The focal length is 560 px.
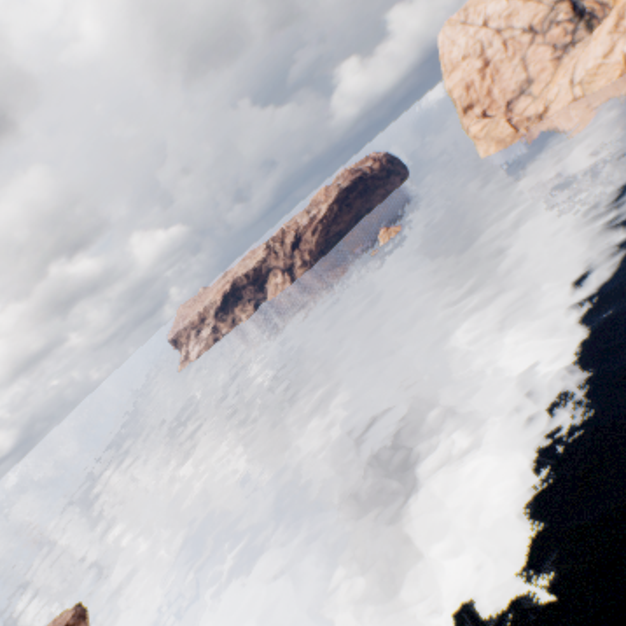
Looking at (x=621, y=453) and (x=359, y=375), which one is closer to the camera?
(x=621, y=453)

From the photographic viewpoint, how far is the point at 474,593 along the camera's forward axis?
36888mm

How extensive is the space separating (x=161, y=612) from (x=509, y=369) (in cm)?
4631

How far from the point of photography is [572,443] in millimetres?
43541

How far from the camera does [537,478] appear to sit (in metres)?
42.6

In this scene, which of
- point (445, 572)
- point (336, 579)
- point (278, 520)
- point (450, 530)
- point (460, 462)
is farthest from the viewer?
point (278, 520)

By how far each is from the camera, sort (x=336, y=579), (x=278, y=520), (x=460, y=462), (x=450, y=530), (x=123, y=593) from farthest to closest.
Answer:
(x=123, y=593)
(x=278, y=520)
(x=460, y=462)
(x=336, y=579)
(x=450, y=530)

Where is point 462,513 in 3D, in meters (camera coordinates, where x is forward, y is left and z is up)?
(44.10, -11.24, -15.62)

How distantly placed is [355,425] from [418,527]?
2310 centimetres

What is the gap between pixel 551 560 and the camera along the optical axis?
1410 inches

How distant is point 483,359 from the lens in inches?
2446

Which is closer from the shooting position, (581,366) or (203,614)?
(581,366)

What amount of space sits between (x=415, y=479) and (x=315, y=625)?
15625 mm

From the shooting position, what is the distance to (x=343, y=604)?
142 ft

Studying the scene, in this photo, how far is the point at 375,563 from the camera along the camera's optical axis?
45.1 m

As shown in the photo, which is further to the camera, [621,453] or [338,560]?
[338,560]

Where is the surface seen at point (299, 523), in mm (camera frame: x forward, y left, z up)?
(57467, 1434, -22395)

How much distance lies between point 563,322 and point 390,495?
922 inches

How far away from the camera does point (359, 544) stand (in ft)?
159

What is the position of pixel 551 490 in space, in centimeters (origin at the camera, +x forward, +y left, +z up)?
(4075, -1608, -1250)

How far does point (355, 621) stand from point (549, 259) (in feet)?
159

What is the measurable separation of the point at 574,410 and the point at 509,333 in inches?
691

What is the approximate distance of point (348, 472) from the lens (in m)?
59.9
